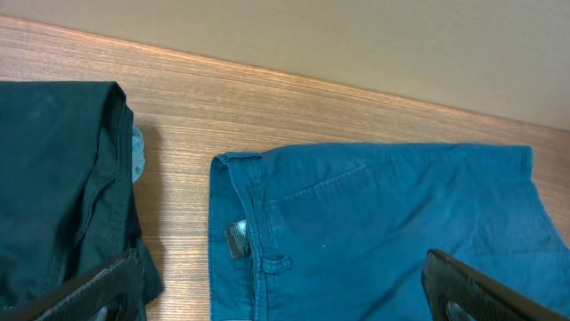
Prompt: Project the fingertip-to-dark garment at [69, 226] vector onto the approach axis: how long is it? Measure in mm. Digits only.
Response: 103

Prompt: Forward gap along the approach axis between gripper tips and the blue garment at [349, 206]? Measure in mm. Digits only.
Response: 214

Prompt: Sideways move to line up with the dark garment at [69, 226], please. Measure in mm.
Response: left 164

Prompt: Does reaching the blue garment at [349, 206] mean moving the hand left or right?
Response: right

